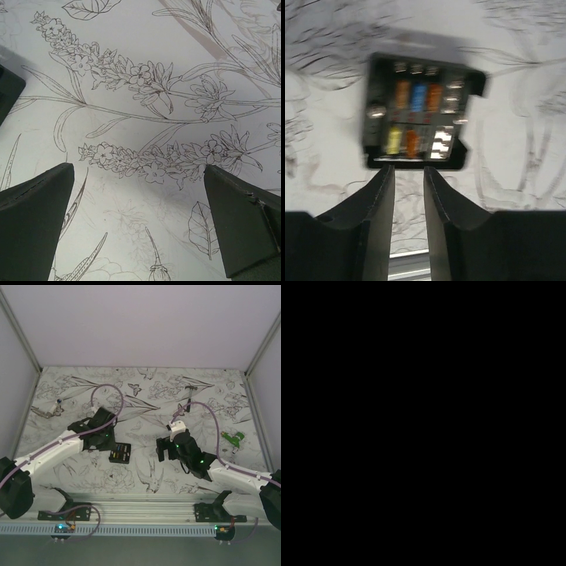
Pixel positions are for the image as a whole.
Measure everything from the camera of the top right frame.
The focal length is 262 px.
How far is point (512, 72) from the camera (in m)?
0.234
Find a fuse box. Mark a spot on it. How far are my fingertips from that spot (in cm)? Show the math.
Where the fingertips would meet: pixel (400, 170), depth ≈ 15.0 cm
Fuse box: pixel (417, 111), depth ≈ 19.8 cm
Forward = object depth − fingertip depth = 19.8 − 15.0 = 4.8 cm
Right of the fingertips ≈ 1.1 cm
Down from the fingertips ≈ -3.9 cm
Distance = √(forward² + right² + down²) = √(4.8² + 1.1² + (-3.9)²) = 6.3 cm
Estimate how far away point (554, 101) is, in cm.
26.0
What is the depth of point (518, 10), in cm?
21.2
